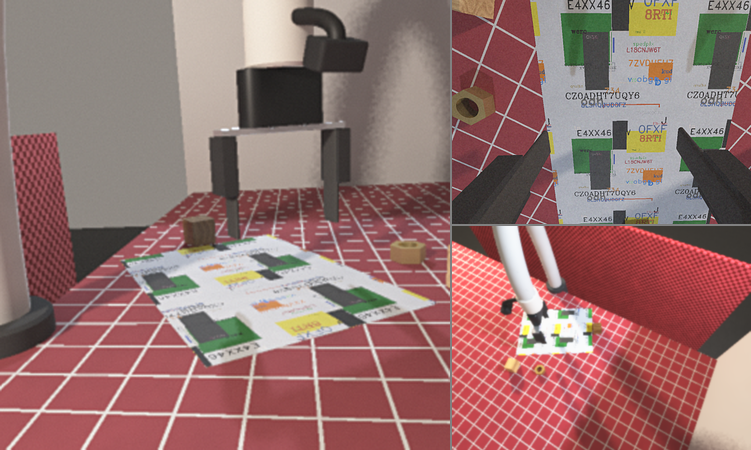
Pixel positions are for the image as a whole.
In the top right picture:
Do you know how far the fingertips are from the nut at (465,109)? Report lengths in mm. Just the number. 159
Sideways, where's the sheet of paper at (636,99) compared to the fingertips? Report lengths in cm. right by 2.5
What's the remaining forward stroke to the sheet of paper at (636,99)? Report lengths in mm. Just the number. 53
